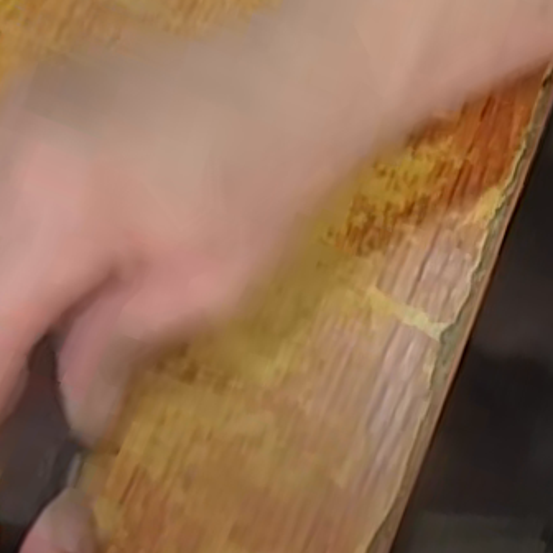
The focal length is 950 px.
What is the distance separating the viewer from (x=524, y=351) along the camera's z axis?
19.02 inches

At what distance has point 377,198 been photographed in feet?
0.98

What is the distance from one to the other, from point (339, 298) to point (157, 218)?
0.08 meters

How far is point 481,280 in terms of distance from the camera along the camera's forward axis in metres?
0.29

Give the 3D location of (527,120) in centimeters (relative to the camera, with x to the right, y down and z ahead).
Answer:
(8.4, -5.2, 30.7)

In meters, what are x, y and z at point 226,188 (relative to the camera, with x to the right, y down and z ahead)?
(-0.011, -0.021, 0.226)

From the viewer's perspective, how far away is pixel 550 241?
0.45 m

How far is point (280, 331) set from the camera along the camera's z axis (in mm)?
289

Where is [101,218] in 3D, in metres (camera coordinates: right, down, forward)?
(-0.039, -0.014, 0.224)

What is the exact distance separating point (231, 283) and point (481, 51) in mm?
90

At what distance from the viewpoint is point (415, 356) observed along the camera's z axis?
0.919ft

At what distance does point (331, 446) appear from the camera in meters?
0.27

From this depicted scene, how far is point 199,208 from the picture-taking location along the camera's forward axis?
0.742 feet

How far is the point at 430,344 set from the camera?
0.28 metres

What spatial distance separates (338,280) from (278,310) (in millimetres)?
20
